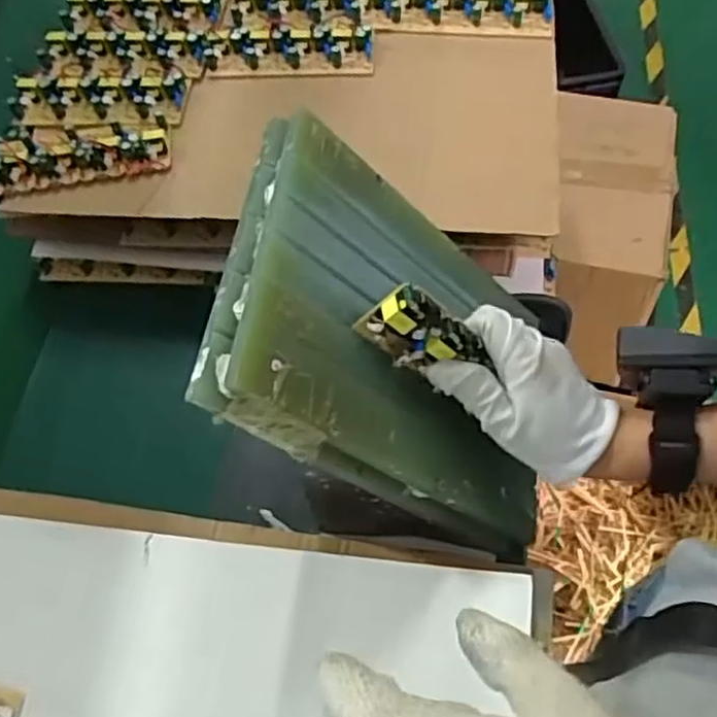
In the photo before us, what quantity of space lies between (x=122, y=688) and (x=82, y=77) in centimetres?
46.6

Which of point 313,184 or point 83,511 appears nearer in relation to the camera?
point 313,184

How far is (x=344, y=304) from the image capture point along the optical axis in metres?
0.384

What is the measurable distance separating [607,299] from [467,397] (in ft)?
2.044

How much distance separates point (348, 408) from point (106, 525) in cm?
19.9

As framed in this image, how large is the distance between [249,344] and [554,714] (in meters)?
0.202

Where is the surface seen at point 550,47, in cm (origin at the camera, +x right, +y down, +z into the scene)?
(16.5, -26.4, 60.4)

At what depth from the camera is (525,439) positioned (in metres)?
0.402

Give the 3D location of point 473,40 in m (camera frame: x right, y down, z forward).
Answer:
(0.100, -0.271, 0.609)

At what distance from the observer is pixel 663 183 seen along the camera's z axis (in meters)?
0.978

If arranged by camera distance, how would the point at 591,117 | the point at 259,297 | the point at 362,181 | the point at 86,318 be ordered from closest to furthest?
the point at 259,297
the point at 362,181
the point at 86,318
the point at 591,117

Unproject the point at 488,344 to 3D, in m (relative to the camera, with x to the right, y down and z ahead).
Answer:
(0.074, -0.008, 0.394)

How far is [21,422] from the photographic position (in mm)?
590

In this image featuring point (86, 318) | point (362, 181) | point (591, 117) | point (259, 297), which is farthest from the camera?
point (591, 117)

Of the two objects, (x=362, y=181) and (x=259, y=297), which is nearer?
(x=259, y=297)

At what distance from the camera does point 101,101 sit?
22.96 inches

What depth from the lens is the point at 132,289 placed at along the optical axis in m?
0.601

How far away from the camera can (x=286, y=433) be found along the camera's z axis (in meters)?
0.343

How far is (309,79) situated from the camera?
1.940 feet

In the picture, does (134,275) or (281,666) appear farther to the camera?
(134,275)

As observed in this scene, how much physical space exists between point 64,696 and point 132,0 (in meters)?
0.559

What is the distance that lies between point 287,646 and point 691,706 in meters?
0.222

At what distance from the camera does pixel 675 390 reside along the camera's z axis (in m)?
0.384
